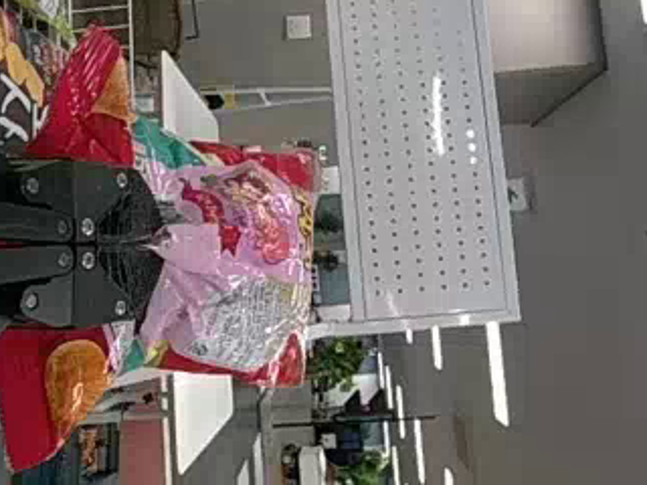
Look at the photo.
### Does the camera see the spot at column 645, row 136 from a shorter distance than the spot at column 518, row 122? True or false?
True.

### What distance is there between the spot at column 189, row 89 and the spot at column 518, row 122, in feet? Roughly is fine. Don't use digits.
Eight feet.

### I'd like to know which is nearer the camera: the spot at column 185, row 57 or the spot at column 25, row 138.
The spot at column 25, row 138.

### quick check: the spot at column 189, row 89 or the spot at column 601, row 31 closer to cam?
The spot at column 189, row 89.

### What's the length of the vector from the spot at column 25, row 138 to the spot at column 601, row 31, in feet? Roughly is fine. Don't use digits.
Nine feet.

